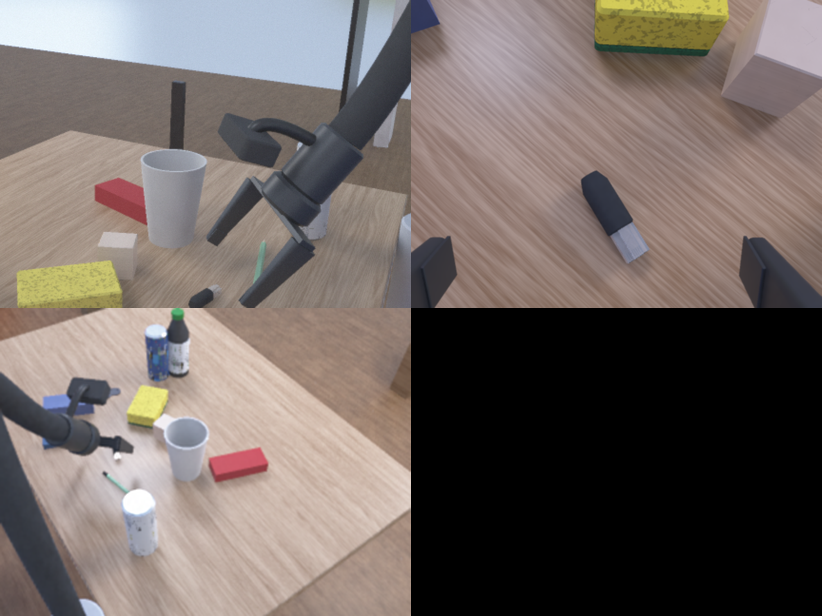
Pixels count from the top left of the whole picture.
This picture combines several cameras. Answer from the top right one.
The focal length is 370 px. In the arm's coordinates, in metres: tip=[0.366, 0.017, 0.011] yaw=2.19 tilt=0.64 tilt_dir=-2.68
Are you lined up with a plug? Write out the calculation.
Plug: at (613, 216)
Going straight down, the gripper lands at: (592, 258)
Gap right in the picture ≈ 0.009 m
Gap up in the picture ≈ 0.019 m
Picture right, in the arm's axes = (cos(yaw), sin(yaw)) = (cos(2.19), sin(2.19)) = (-0.580, 0.814)
Picture up, in the arm's axes = (-sin(yaw), cos(yaw)) = (-0.814, -0.580)
Move = gap right * picture right + gap up * picture up = 0.009 * (-0.580, 0.814) + 0.019 * (-0.814, -0.580) = (-0.021, -0.004) m
Target = tip + move = (0.366, 0.017) + (-0.021, -0.004) = (0.345, 0.013) m
Distance to move = sqrt((-0.021)^2 + (-0.004)^2) = 0.021 m
Lined up (within 0.02 m)? 0.021 >= 0.02, so no
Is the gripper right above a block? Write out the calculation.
Block: at (777, 58)
Going straight down, the gripper lands at: (592, 258)
Gap right in the picture ≈ 0.081 m
Gap up in the picture ≈ 0.087 m
Picture right, in the arm's axes = (cos(yaw), sin(yaw)) = (cos(2.19), sin(2.19)) = (-0.580, 0.814)
Picture up, in the arm's axes = (-sin(yaw), cos(yaw)) = (-0.814, -0.580)
Move = gap right * picture right + gap up * picture up = 0.081 * (-0.580, 0.814) + 0.087 * (-0.814, -0.580) = (-0.118, 0.015) m
Target = tip + move = (0.366, 0.017) + (-0.118, 0.015) = (0.248, 0.032) m
Distance to move = sqrt((-0.118)^2 + 0.015^2) = 0.119 m
Lined up (within 0.02 m)? 0.119 >= 0.02, so no
